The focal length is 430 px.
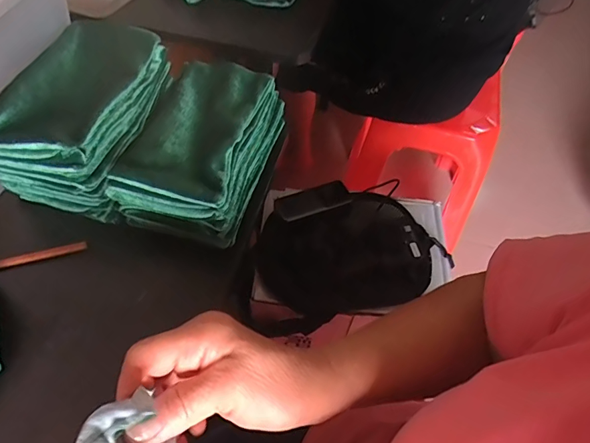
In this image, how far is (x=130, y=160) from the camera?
0.356 meters

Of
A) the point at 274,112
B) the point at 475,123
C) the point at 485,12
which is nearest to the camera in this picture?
the point at 274,112

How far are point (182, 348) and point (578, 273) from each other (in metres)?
0.236

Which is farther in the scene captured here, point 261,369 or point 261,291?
point 261,291

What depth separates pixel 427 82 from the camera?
3.045 ft

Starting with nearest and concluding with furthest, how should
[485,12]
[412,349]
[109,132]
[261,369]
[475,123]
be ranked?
[261,369]
[412,349]
[109,132]
[485,12]
[475,123]

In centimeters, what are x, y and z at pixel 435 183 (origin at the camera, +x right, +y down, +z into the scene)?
(49.7, -13.6, 150.9)

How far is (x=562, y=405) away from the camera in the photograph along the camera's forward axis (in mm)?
199

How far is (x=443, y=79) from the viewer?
867 millimetres

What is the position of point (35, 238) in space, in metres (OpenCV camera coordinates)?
(-0.253, 0.017, 0.416)

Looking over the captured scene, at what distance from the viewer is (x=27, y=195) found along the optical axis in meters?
0.382

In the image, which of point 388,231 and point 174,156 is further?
point 388,231

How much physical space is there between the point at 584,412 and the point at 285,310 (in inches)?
19.44

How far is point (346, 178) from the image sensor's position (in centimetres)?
159.0

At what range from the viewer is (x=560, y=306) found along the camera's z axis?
0.818ft

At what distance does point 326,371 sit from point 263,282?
1.296ft

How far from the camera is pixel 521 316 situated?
276 mm

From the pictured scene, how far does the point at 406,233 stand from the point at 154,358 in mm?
516

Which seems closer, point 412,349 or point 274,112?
point 412,349

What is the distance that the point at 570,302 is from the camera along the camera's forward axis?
0.803ft

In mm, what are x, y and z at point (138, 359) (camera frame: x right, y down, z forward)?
(-88, 77, 239)

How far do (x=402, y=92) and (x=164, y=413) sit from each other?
981 mm

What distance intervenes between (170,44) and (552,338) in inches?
21.43
